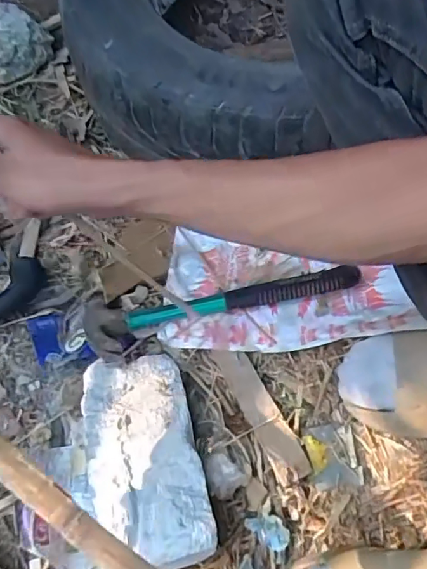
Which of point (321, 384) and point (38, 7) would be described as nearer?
point (321, 384)

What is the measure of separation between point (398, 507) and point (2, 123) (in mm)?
501

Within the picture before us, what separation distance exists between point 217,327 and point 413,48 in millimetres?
382

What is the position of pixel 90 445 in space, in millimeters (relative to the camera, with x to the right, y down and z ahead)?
(-118, 155, 503)

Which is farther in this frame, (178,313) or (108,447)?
(178,313)

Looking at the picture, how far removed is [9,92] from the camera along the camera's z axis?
807 millimetres

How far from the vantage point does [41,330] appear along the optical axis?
0.619 m

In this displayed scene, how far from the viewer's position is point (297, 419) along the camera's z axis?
0.537m

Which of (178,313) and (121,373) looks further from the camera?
(178,313)

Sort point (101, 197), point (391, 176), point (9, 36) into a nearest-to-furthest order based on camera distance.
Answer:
1. point (391, 176)
2. point (101, 197)
3. point (9, 36)

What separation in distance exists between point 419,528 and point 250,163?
0.399 metres

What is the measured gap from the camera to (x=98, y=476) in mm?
479

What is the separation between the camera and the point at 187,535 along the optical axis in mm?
452

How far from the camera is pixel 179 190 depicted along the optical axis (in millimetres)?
348

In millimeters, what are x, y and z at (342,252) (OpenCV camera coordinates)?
(87, -22, 333)

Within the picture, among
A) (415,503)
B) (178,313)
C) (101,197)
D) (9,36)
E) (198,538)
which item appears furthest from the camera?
(9,36)

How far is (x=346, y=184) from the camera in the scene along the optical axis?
0.319m

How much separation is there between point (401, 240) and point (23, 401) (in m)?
0.462

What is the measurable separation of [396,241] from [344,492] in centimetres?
30.5

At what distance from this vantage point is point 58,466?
0.545 metres

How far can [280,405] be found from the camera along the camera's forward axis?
1.810 ft

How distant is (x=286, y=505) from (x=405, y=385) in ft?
0.546

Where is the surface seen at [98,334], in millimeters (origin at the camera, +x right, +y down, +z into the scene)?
(-124, 54, 559)
